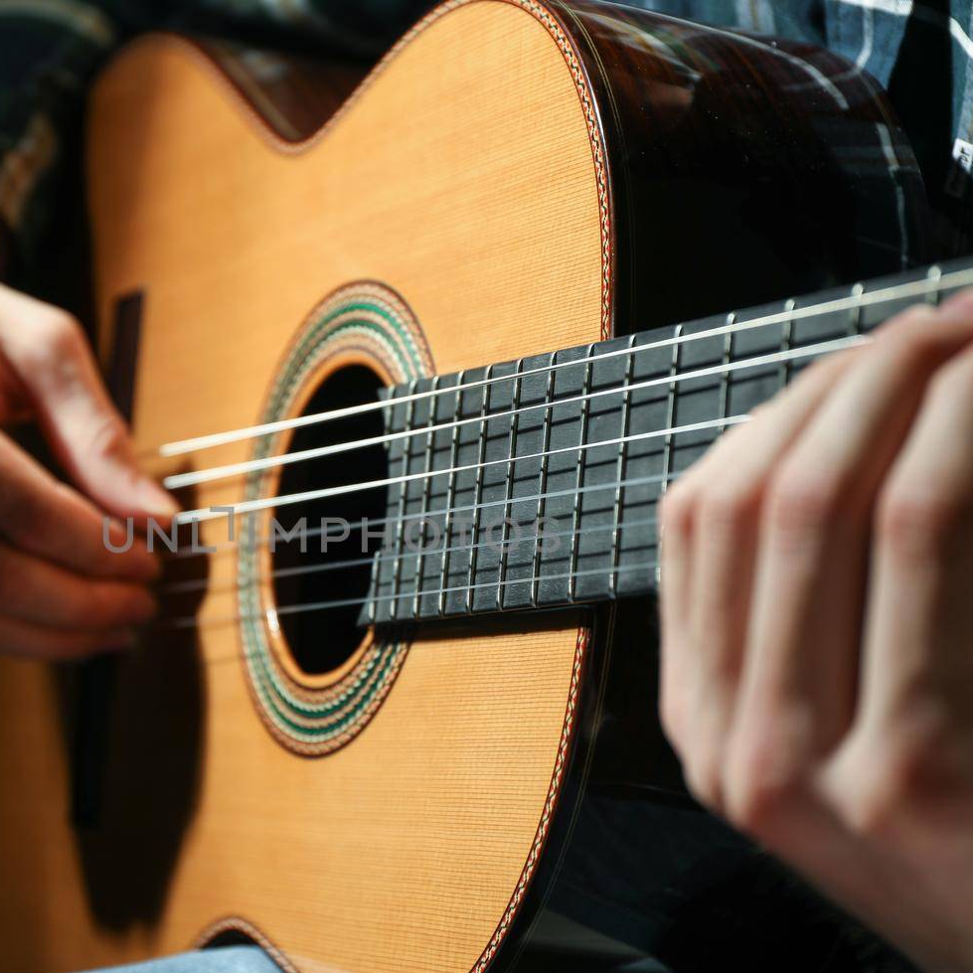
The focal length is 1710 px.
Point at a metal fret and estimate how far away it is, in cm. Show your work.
Location: (674, 424)
Edges: (654, 583), (680, 329)
Apparent size = sqrt((680 - 654)**2 + (583 - 329)**2) = 255 px
Real size ~ 5.2 cm
Depth = focal length * real size / apparent size = 1710 * 5.2 / 255 = 34.9 cm
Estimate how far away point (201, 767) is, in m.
0.511
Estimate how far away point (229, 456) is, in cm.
52.0
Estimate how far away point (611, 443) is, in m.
0.360
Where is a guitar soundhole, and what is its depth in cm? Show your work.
Location: (330, 527)
Edges: (311, 673), (352, 365)
Apparent size = sqrt((352 - 311)**2 + (673 - 365)**2) = 311 px
Real size ~ 9.0 cm
Depth = focal length * real size / apparent size = 1710 * 9.0 / 311 = 49.5 cm
